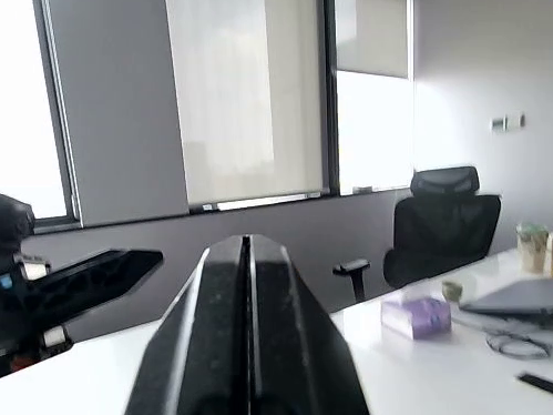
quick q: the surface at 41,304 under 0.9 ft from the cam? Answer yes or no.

Yes.

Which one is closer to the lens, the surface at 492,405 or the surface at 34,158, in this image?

The surface at 492,405.

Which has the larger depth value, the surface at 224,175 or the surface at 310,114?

The surface at 310,114.

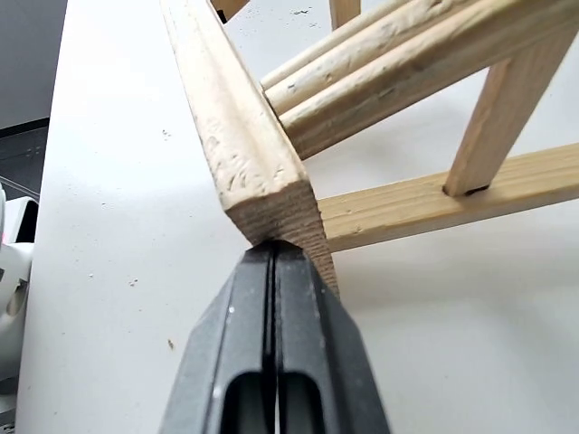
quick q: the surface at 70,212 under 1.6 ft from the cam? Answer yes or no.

Yes.

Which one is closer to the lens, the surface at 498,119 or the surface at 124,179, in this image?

The surface at 498,119.

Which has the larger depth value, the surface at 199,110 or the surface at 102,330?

The surface at 102,330.

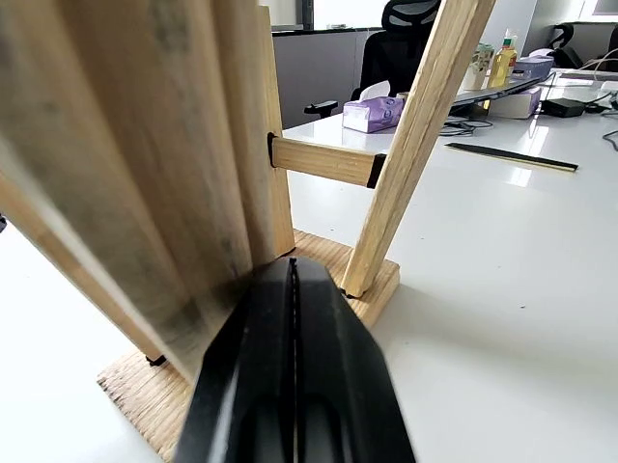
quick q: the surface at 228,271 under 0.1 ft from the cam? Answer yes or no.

No.

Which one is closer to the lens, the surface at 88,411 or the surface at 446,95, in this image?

The surface at 446,95.

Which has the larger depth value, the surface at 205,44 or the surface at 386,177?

The surface at 386,177.

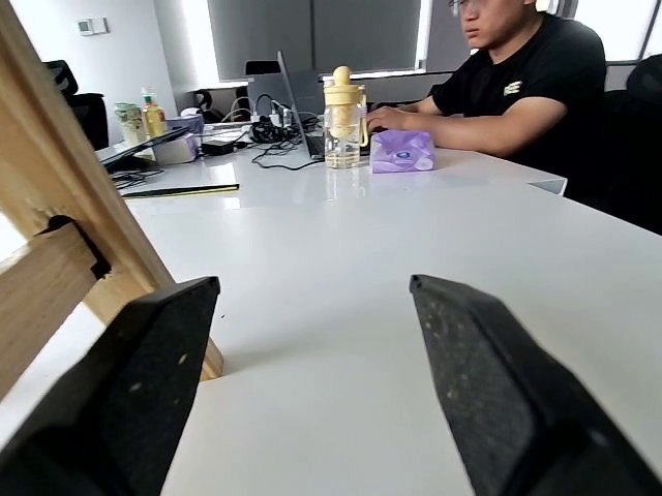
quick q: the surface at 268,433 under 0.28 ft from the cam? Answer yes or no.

No.

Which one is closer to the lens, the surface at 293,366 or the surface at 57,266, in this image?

The surface at 57,266.

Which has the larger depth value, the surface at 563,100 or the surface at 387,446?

The surface at 563,100.

